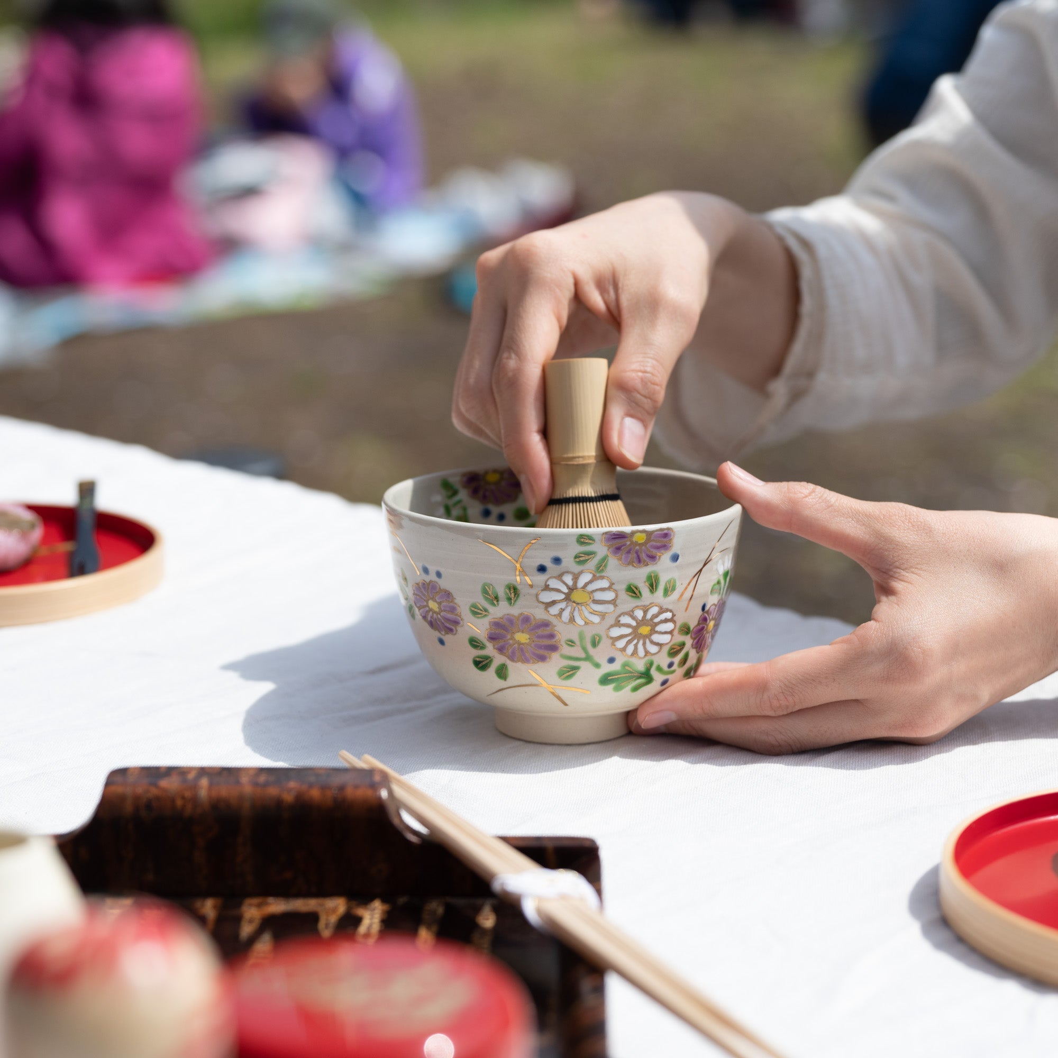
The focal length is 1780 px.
The longest measurement of the bowl foot ring @ x=561, y=727 is around 4.5 centimeters.
In reality, the floral matcha bowl @ x=563, y=594 is 10.7 centimeters wide.
In this photo, of the black thread on whisk @ x=584, y=499 and the small dark utensil on tray @ x=84, y=532, the more distant one is the small dark utensil on tray.
The estimated length of the black thread on whisk @ x=584, y=499 is 2.5 centimeters.
The longest side of the bowl rim @ x=534, y=529 is approximately 12.2 centimeters.
The distance from the camera to the bamboo whisk @ x=578, y=447 is 60.8 centimeters.
